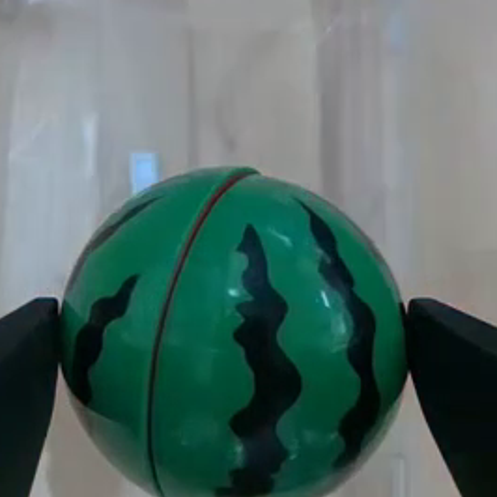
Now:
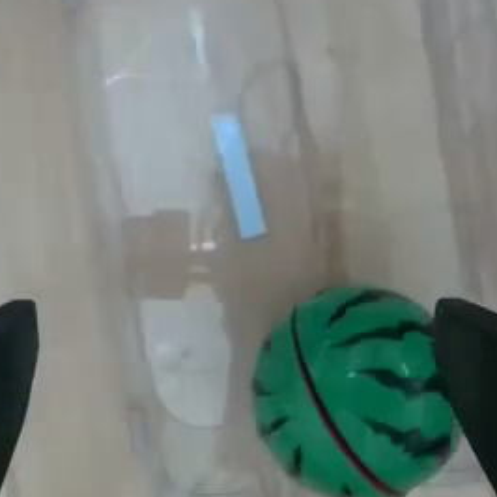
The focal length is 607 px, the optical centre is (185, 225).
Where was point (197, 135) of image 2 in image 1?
[89, 203]
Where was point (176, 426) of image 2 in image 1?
out of view
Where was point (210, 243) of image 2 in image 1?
hidden
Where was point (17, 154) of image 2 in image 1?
out of view
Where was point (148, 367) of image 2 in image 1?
out of view
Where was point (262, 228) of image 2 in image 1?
hidden
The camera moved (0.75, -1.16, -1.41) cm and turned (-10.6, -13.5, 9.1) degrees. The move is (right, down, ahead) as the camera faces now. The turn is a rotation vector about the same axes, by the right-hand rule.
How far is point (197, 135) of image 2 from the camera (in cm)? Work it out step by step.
Match in image 1: (89, 203)
Lens distortion: small
With the camera's turn undone = (89, 203) rotated by (10.6, 13.5, -9.1) degrees = (221, 94)
Parallax in y = 94 - 135 = -41 px
Pixels from centre = 94 - 225 = -131 px
Depth = (focal length × move down - pixels from centre × move ahead) / parallax = (607 × (-1.16) - (-131) × (-1.41)) / (-41) = (-704.12 - 184.71) / (-41) = -888.83 / (-41) = 21.7 cm
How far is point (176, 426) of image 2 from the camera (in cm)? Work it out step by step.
Match in image 1: out of view, so can't triangulate
Depth by eye ≈ 22.2 cm
